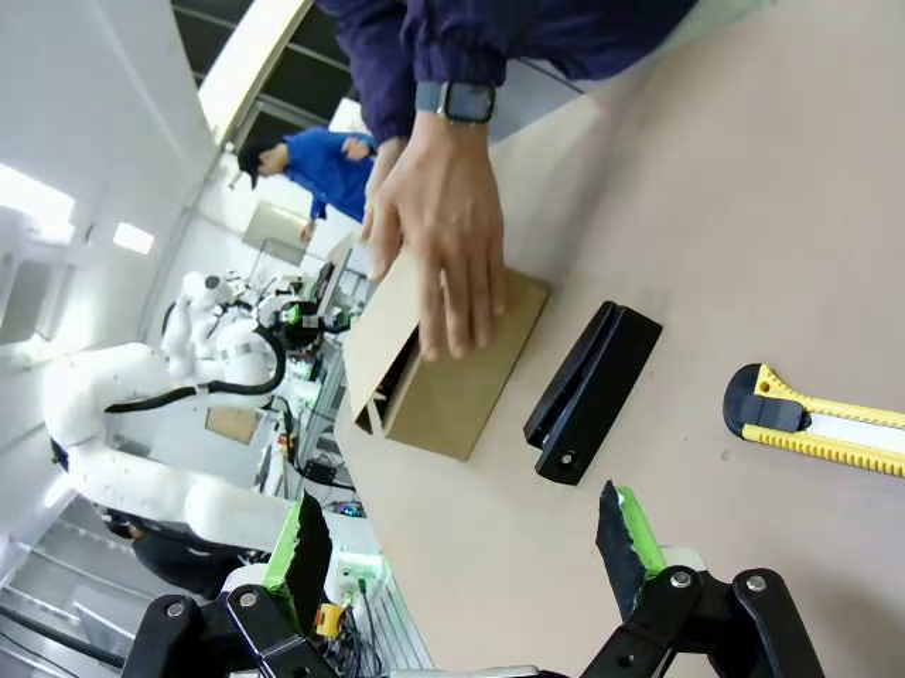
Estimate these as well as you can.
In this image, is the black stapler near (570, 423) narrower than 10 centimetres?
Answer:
yes
